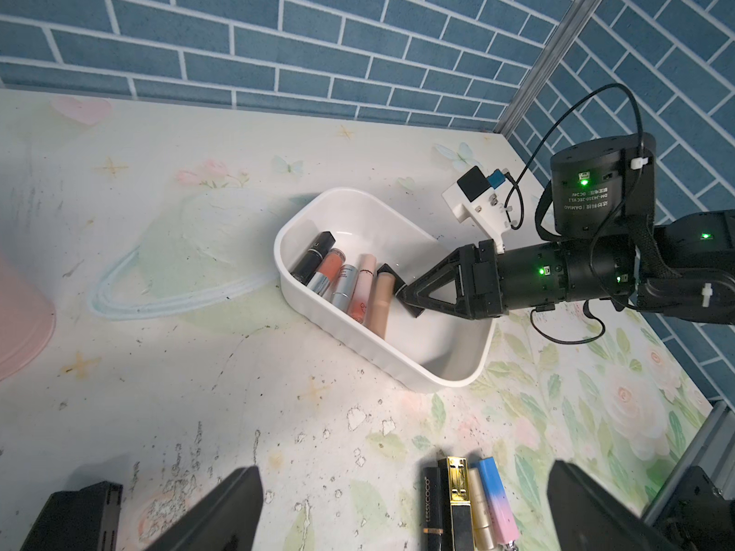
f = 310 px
The depth of the white storage box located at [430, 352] is 15.0 in.
To bring the tool in line with the white storage box, nudge it right.
